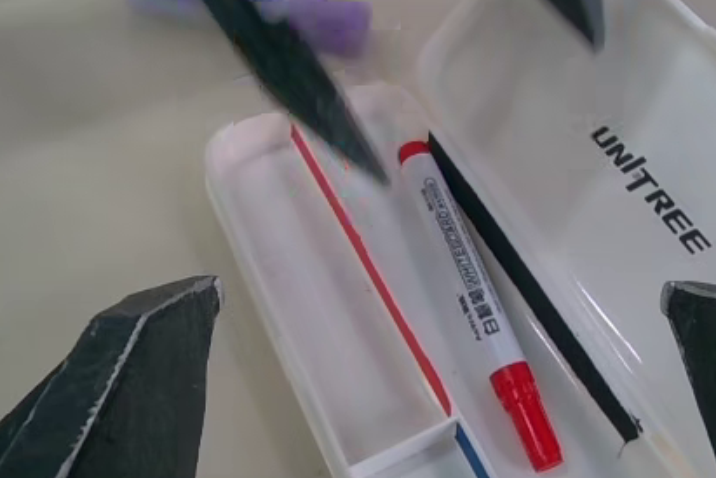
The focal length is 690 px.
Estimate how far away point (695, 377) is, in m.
0.095
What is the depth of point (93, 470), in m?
0.061
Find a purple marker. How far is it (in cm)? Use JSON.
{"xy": [333, 25], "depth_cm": 30.0}
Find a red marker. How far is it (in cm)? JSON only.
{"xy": [479, 307], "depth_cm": 23.3}
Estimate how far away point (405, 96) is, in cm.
29.0
